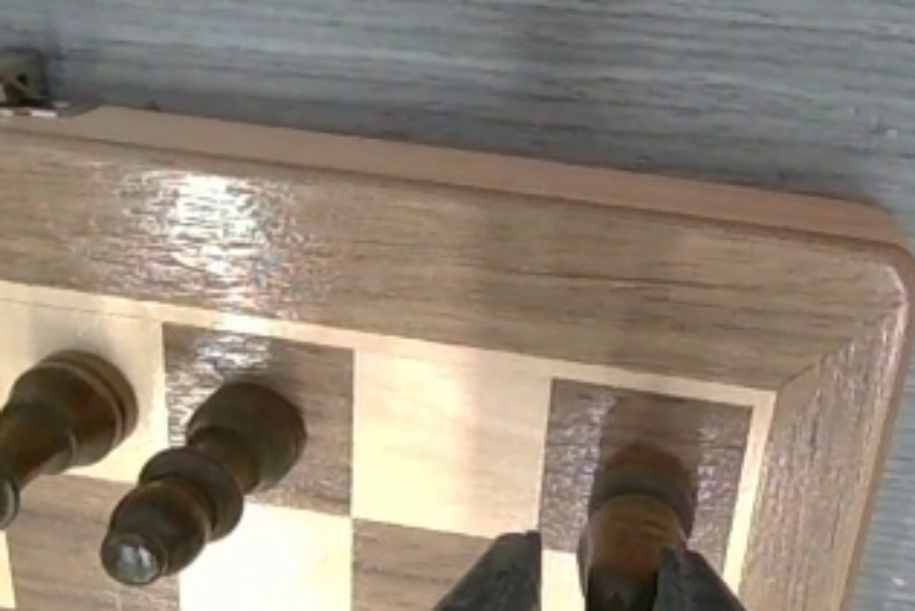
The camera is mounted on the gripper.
**If the gripper fingers can only open to 2.6 centimetres, is the dark pawn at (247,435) narrow enough to fit between them? Return JSON.**
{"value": true}

**Determine whether the dark pawn must move left or right to become horizontally centred in the image. Return JSON.**
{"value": "right"}

